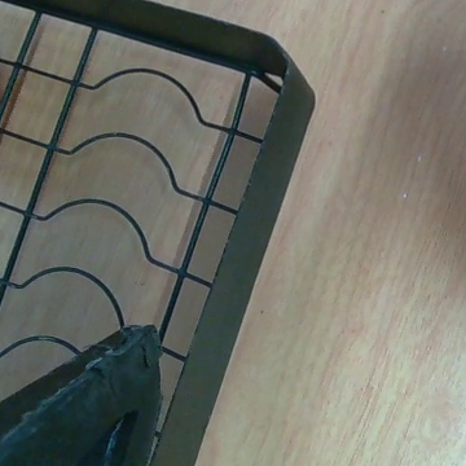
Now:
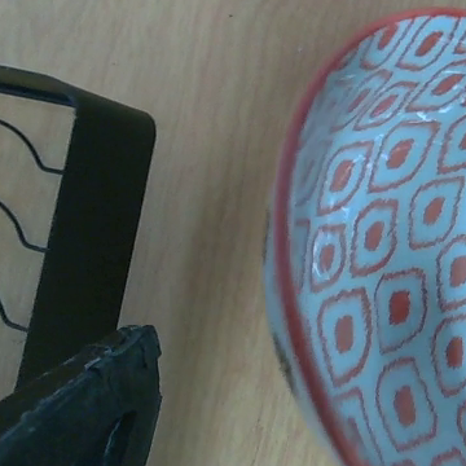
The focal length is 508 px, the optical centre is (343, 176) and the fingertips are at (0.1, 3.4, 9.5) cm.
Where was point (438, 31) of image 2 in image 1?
out of view
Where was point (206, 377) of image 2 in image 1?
[323, 335]
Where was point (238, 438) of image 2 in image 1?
[348, 394]
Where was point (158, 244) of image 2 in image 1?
[291, 208]
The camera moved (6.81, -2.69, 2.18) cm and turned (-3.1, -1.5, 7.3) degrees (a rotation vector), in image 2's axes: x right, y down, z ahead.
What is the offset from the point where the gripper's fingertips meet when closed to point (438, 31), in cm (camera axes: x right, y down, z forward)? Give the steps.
Match in image 1: out of view, so can't triangulate
Depth by eye ≈ 11.8 cm
Right of the camera = (x − centre x) × depth / focal length = (438 − 343) × 11.8 / 508 = 2.2 cm
Down from the camera = (y − centre y) × depth / focal length = (31 − 176) × 11.8 / 508 = -3.4 cm
From the fingertips = (right, down, depth) − fingertips = (2.2, -3.4, 11.8) − (0.1, 3.4, 9.5) = (2.1, -6.8, 2.3) cm
Would closing now pinch that exact spot? no
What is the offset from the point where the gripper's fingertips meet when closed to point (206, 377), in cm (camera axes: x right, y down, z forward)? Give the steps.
Match in image 1: (323, 335)
Lens distortion: small
Corrected for the turn = (323, 335) rotated by (3.1, 1.5, -7.3) degrees = (355, 306)
Parallax in x = 355 − 206 = 149 px
Pixels from centre = 355 − 343 = 12 px
Depth = (focal length × move right − pixels from centre × move ahead) / parallax = (508 × 6.81 − 12 × 2.18) / 149 = (3459.48 − 26.16) / 149 = 3433.32 / 149 = 23.0 cm
Right of the camera = (x − centre x) × depth / focal length = (206 − 343) × 23.0 / 508 = -6.2 cm
Down from the camera = (y − centre y) × depth / focal length = (377 − 176) × 23.0 / 508 = 9.1 cm
From the fingertips = (right, down, depth) − fingertips = (-6.2, 9.1, 23.0) − (0.1, 3.4, 9.5) = (-6.3, 5.7, 13.5) cm
Would closing now pinch that exact spot? no
